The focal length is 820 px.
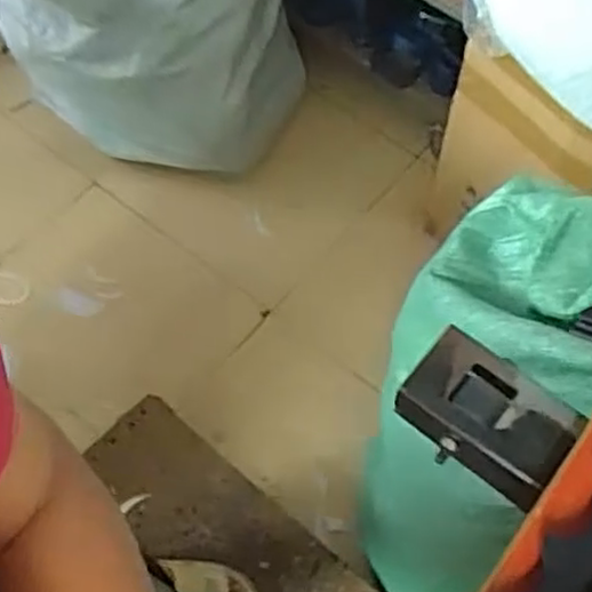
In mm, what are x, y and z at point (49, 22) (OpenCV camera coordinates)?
(-422, -472, 1509)

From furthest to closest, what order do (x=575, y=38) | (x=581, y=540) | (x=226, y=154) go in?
(x=226, y=154), (x=575, y=38), (x=581, y=540)

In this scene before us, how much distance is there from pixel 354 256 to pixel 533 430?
1151mm

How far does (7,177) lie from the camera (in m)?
1.731

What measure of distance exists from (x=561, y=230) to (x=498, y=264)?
115 mm

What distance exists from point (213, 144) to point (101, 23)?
0.922 ft

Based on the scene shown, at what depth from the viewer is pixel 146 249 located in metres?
1.685

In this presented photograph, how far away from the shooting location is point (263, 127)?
1573 millimetres

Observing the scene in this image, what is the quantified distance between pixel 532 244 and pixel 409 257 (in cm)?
76.7

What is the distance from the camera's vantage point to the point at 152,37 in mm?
1409

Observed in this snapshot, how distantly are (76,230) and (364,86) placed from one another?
658 millimetres

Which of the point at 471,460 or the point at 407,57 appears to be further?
the point at 407,57

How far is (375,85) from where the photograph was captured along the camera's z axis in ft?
5.694

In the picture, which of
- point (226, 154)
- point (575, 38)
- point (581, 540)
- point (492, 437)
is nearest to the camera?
point (581, 540)

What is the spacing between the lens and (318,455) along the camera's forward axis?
1627 millimetres

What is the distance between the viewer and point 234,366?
5.436 ft

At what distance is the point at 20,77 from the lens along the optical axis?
1.699 m

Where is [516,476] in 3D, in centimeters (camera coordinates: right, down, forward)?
(14.2, 11.6, 50.8)

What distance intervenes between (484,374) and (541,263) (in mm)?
315

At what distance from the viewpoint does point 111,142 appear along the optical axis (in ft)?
5.588

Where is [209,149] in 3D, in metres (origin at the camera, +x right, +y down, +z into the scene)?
(-0.159, -0.276, 1.603)

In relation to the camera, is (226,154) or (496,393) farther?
(226,154)
